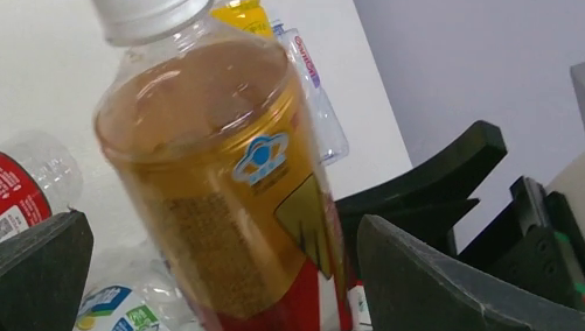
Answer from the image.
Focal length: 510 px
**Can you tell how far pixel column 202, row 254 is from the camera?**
15.7 centimetres.

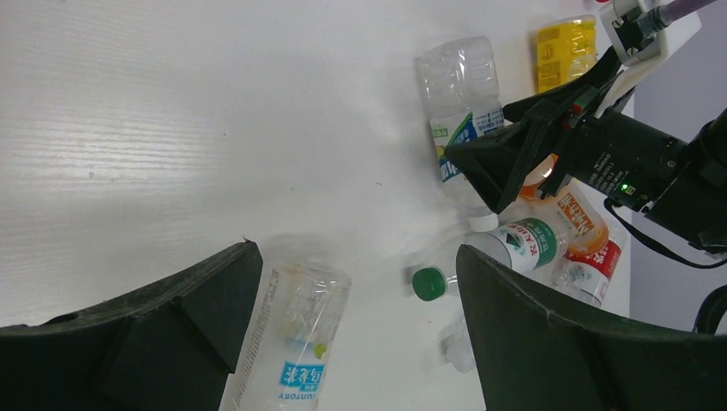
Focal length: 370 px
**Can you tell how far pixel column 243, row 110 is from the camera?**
29.5 centimetres.

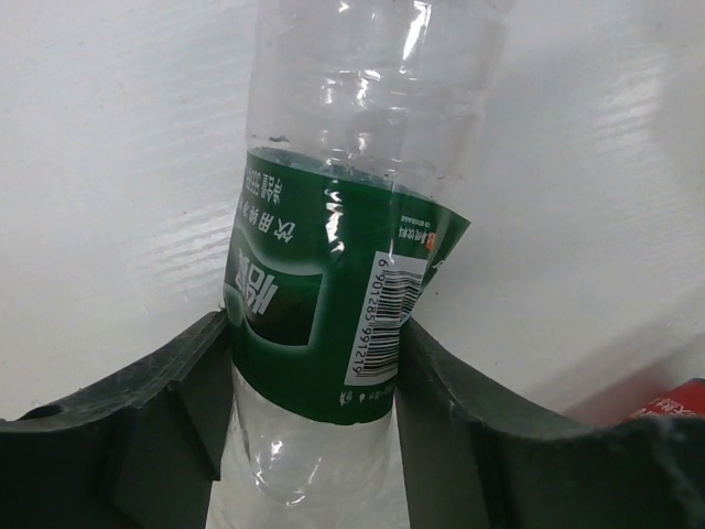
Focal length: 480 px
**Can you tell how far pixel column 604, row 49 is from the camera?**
17.4 centimetres.

